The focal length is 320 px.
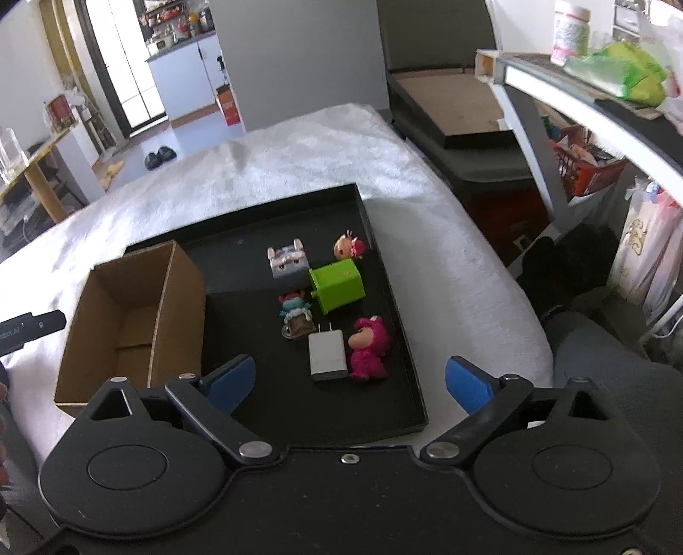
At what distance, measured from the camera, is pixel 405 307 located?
1.057ft

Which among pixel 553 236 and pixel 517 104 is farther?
pixel 553 236

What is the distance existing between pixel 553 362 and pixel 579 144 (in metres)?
0.43

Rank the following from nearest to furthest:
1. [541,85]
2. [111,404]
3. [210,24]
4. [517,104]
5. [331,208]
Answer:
[111,404] → [541,85] → [517,104] → [331,208] → [210,24]

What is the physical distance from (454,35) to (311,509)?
0.97m

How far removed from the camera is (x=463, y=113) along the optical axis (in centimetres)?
59.1

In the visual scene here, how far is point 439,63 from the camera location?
684 mm

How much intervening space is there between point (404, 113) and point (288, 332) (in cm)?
59.1

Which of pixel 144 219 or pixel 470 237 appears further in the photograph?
pixel 144 219

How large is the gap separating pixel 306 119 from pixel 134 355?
60.3cm

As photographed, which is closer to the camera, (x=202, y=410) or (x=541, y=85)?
(x=202, y=410)

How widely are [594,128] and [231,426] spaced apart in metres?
0.30

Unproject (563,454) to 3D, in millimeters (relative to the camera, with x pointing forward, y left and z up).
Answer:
(46, -43, -35)

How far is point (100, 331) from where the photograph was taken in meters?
0.29

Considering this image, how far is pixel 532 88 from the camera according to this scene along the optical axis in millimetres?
235

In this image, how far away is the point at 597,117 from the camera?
171 millimetres

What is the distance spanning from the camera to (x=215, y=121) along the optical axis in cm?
201.6

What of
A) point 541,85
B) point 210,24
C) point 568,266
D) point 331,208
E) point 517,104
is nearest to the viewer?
point 541,85

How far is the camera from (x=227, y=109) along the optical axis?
179.1 cm

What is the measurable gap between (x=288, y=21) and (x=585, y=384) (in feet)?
5.27

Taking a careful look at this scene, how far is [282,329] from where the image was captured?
0.32m

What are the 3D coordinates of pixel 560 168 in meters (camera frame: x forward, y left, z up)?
(0.422, -0.350, 0.185)

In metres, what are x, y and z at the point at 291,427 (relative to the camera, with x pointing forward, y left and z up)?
(0.261, 0.053, -0.132)
